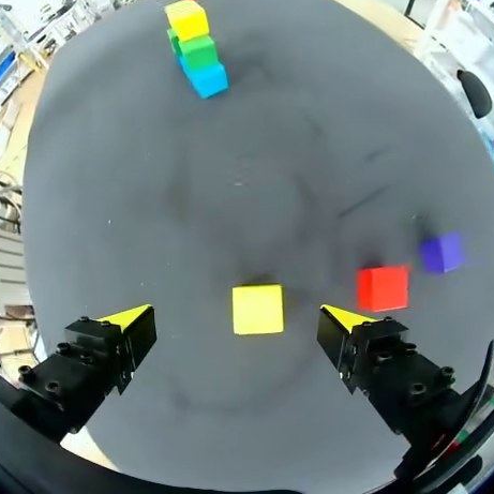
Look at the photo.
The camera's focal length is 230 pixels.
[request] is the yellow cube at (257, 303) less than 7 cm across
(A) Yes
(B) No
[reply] (A) Yes
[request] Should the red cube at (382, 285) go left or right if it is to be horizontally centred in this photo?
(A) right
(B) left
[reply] (B) left
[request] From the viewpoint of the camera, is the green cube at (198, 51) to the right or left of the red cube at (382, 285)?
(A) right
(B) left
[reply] (B) left
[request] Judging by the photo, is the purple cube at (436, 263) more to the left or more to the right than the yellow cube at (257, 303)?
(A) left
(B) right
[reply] (B) right
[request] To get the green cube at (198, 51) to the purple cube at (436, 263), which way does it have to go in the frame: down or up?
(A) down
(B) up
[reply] (A) down
